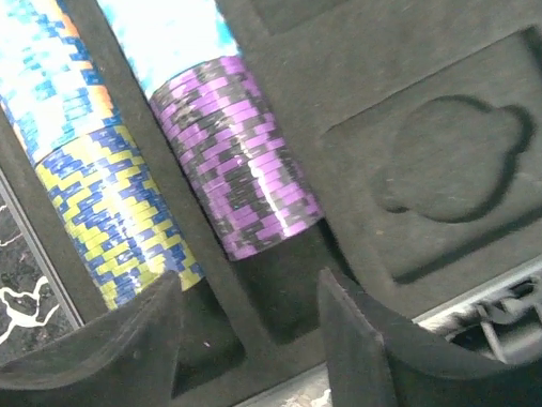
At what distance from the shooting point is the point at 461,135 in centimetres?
18.8

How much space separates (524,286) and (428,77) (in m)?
0.093

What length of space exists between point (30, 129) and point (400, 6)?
0.460 feet

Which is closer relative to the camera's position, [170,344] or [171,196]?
[170,344]

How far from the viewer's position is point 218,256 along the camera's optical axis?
17.7 centimetres

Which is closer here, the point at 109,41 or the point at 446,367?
the point at 446,367

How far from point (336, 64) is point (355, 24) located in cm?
1.6

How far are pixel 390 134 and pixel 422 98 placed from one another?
0.019 m

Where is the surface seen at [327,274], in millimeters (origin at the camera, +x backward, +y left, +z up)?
(-135, -16, -21)

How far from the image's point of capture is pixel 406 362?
72 millimetres

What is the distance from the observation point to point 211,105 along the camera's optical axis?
0.527 ft

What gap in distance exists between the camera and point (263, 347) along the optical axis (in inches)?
7.10

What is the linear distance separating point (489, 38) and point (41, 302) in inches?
9.22

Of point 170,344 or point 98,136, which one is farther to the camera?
point 98,136

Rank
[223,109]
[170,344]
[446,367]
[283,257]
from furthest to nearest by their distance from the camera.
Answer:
1. [283,257]
2. [223,109]
3. [170,344]
4. [446,367]

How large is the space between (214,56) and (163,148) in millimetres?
39

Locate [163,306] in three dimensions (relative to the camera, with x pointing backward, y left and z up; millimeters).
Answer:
(-113, 27, -25)

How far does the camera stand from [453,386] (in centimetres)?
4.8

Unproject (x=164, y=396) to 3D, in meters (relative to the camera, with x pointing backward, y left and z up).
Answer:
(-0.111, 0.026, -0.047)

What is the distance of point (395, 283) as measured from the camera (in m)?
0.187

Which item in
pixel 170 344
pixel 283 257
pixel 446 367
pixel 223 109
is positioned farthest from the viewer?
pixel 283 257

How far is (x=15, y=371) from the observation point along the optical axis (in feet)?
0.218

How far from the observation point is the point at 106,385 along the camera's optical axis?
0.228 ft
